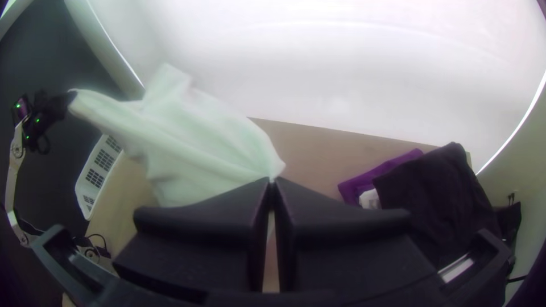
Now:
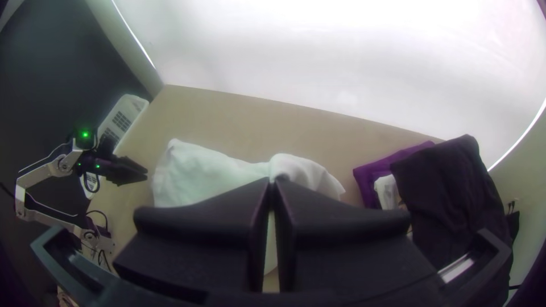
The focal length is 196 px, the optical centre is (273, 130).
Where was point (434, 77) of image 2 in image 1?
[419, 83]
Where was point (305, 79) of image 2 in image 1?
[289, 96]
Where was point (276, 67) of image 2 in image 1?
[260, 85]
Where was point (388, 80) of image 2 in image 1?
[372, 91]
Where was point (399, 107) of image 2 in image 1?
[386, 116]
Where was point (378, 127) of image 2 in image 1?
[363, 140]
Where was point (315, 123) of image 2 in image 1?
[300, 139]
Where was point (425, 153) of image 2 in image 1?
[408, 166]
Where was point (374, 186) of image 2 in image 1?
[359, 200]
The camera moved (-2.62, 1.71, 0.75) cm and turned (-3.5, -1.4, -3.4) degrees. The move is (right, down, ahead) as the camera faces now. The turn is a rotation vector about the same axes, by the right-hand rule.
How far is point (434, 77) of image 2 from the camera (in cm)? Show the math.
Match in image 1: (419, 83)
Lens distortion: too large to triangulate
Depth by eye ≈ 36.5 cm
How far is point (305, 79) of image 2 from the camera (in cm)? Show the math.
Match in image 1: (289, 96)
Lens distortion: small
Corrected for the turn = (289, 96) rotated by (3.5, 1.4, 3.4) degrees = (296, 85)
Disparity in x = 296 - 305 = -9 px, too small to triangulate
Depth by eye ≈ 60.6 cm
